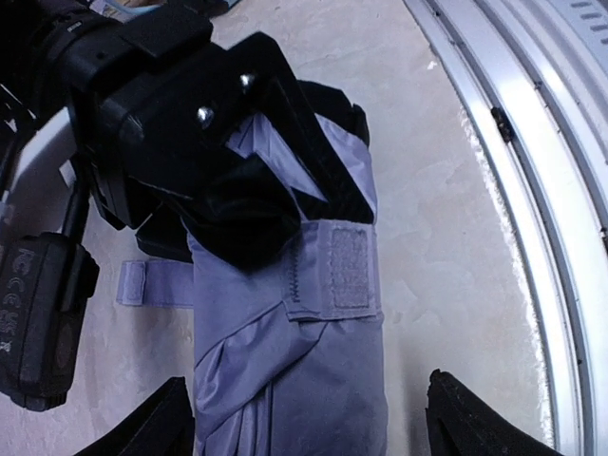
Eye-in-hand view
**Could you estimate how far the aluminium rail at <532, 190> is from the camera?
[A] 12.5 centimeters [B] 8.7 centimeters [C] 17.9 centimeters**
A

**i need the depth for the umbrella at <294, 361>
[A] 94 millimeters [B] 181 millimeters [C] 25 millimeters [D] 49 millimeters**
A

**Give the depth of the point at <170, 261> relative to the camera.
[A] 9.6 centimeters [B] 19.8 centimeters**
B

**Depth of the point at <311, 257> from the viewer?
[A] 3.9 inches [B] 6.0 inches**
A

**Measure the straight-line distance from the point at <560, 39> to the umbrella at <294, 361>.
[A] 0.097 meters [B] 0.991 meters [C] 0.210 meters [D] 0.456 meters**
C

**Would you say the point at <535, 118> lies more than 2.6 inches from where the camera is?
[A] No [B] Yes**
B

